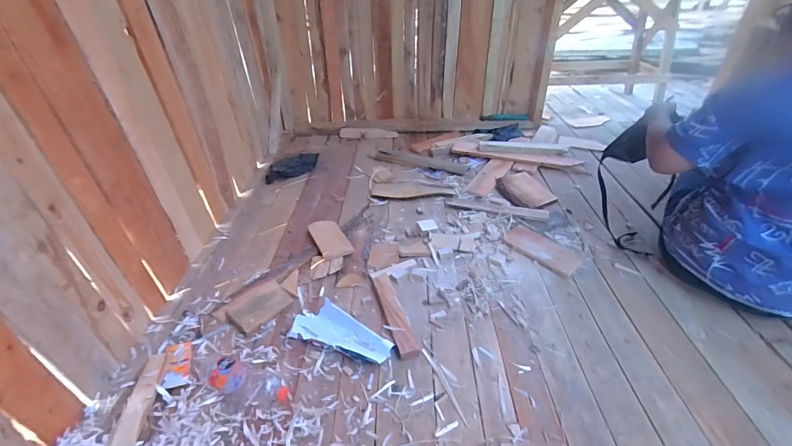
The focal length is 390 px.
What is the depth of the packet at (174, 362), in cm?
90.5
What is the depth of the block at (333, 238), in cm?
129.0
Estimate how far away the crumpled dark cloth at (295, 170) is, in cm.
174.9
